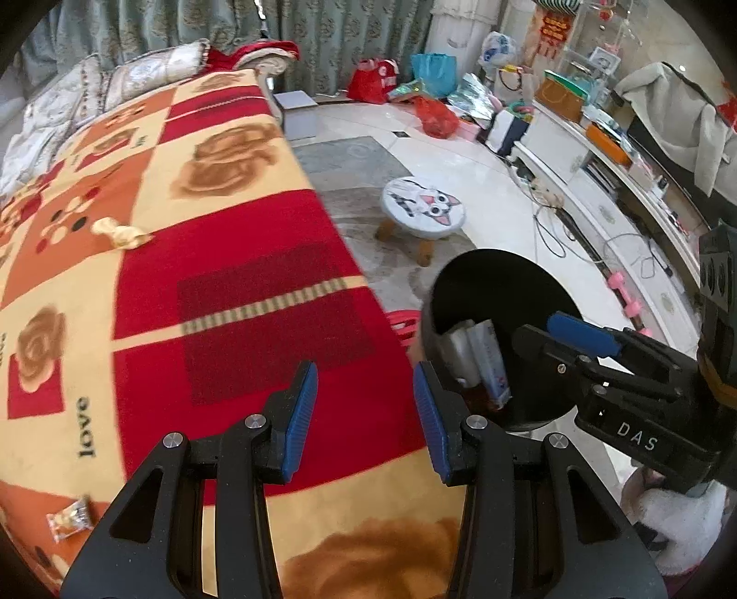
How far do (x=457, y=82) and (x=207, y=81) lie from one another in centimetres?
171.6

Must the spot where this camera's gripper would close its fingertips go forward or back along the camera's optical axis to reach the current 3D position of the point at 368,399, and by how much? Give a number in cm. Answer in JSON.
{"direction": "forward", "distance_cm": 5.5}

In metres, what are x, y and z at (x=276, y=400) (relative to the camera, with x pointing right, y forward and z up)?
(-0.031, 0.092, -0.034)

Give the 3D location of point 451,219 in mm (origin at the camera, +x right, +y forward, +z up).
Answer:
(255, 787, 241)

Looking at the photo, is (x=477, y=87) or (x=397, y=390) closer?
(x=397, y=390)

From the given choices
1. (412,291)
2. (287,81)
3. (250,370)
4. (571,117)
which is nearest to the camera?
(250,370)

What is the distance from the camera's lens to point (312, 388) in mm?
112

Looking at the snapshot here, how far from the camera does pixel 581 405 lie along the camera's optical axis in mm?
89

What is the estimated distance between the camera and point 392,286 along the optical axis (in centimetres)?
83.6

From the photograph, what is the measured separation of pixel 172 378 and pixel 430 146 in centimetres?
160.5

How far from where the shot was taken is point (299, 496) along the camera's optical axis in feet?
0.475

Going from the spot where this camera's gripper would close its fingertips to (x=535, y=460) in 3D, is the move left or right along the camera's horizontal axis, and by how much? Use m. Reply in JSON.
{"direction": "right", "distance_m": 0.051}

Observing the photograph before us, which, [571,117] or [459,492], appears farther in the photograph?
[571,117]

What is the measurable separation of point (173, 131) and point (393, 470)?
0.609m

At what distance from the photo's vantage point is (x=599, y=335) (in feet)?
0.461

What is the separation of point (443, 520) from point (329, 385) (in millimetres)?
126

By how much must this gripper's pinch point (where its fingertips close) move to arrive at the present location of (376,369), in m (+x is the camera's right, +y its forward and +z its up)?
(0.008, 0.067, -0.013)

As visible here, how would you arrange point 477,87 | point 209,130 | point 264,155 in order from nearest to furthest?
point 264,155 → point 209,130 → point 477,87

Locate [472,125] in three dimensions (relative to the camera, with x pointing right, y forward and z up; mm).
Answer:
(675, 1440, 1102)

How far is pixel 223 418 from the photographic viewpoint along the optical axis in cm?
16.4

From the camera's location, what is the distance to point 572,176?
1081 mm

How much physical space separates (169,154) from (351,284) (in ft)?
1.245

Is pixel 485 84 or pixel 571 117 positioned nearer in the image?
pixel 571 117

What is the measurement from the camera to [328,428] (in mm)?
172

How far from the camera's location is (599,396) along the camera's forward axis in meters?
0.078

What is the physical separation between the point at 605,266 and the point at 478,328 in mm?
1277

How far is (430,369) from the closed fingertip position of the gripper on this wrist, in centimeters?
3.4
